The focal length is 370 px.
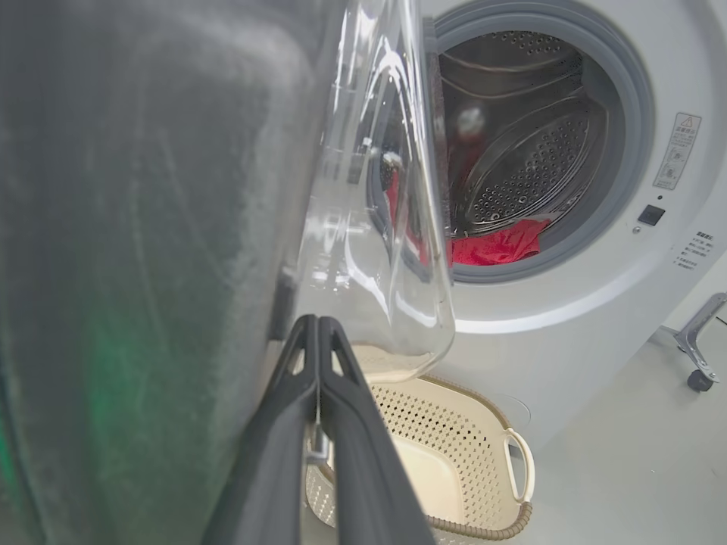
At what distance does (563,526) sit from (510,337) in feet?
1.193

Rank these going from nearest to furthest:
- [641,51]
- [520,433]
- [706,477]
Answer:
1. [641,51]
2. [520,433]
3. [706,477]

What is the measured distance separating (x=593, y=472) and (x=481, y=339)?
46.3 cm

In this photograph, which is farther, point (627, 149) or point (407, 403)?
point (407, 403)

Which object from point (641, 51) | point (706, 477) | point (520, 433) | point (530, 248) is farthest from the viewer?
point (706, 477)

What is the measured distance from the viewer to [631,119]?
0.398 m

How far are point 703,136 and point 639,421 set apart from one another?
0.812 metres

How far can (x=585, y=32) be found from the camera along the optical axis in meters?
0.371

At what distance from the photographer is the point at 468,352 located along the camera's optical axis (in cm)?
54.8

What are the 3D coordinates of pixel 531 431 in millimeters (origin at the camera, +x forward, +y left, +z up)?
(611, -270, -258)

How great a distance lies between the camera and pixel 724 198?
41.1 centimetres

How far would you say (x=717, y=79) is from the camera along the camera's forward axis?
369 mm

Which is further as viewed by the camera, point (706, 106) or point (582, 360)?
point (582, 360)

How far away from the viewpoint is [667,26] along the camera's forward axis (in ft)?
1.171

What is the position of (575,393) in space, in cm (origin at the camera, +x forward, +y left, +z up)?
(55.6, -30.6, -17.6)

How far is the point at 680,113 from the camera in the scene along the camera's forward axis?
1.282 feet

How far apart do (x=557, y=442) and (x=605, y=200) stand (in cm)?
56.0

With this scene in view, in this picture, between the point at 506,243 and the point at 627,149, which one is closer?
the point at 627,149

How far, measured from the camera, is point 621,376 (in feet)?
3.462

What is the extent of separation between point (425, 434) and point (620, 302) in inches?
12.80

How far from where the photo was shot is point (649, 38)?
364 millimetres

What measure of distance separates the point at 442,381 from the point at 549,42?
43.5 cm

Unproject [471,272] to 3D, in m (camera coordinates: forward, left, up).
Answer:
(0.510, -0.142, 0.000)
